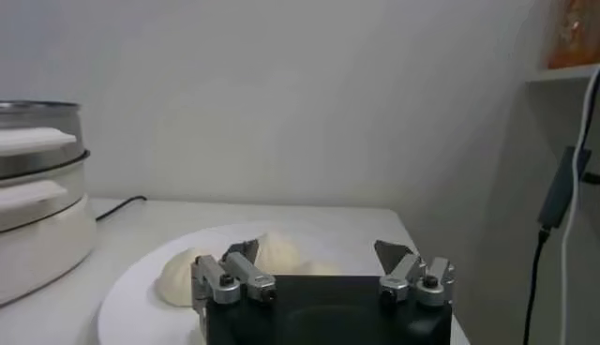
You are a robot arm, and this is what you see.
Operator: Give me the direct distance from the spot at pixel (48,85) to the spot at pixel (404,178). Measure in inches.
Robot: 31.0 inches
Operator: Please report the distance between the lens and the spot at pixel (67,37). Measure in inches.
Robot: 24.6 inches
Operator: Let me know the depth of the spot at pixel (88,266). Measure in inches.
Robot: 17.7 inches
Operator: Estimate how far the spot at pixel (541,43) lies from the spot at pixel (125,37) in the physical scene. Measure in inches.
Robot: 32.4 inches
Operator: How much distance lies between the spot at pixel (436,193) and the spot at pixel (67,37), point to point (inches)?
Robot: 32.9 inches
